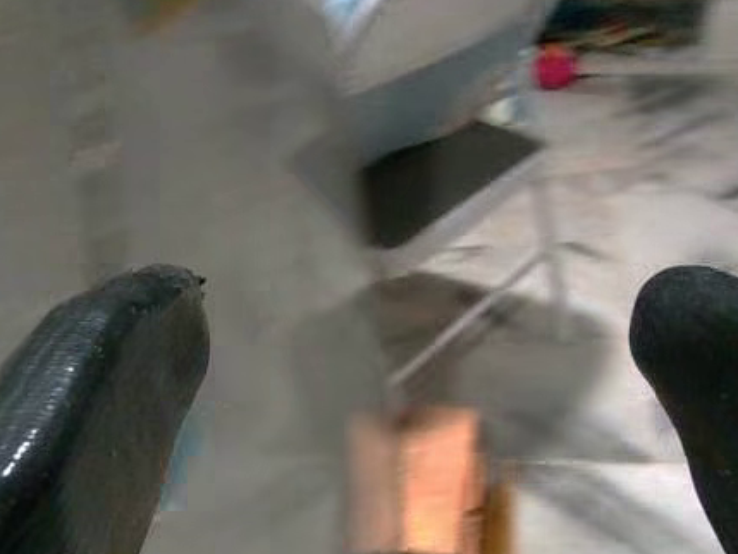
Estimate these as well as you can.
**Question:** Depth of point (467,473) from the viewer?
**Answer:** about 78.4 cm

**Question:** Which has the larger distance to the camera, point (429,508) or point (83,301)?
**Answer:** point (429,508)

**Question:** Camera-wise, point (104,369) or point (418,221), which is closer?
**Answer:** point (104,369)

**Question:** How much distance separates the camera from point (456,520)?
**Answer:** about 73.8 cm

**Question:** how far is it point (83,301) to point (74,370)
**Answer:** about 1.1 cm

